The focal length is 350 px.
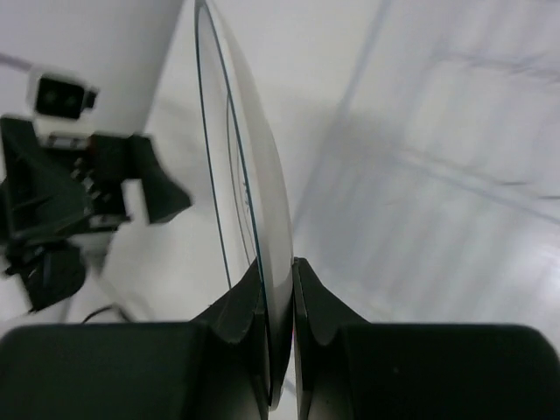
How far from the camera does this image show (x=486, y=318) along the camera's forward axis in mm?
302

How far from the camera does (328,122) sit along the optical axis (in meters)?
0.403

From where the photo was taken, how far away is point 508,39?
0.301m

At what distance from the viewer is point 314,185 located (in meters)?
0.411

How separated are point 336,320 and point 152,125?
0.615 m

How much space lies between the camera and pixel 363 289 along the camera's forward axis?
37.1 centimetres

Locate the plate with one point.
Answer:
[249, 192]

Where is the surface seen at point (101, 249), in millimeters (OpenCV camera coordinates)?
(-410, 79, 761)

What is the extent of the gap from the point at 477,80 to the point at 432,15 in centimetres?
8.4

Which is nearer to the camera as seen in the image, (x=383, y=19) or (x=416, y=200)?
(x=416, y=200)

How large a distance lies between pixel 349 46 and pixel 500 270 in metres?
0.282

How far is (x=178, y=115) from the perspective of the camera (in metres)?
0.567

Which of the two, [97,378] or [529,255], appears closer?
[97,378]

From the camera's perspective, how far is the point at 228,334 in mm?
68

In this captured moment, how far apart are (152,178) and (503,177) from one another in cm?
32.3

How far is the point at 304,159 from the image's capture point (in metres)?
0.420

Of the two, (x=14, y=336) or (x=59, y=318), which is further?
(x=59, y=318)

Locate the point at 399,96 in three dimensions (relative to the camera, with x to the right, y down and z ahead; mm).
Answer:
(117, -122, 356)
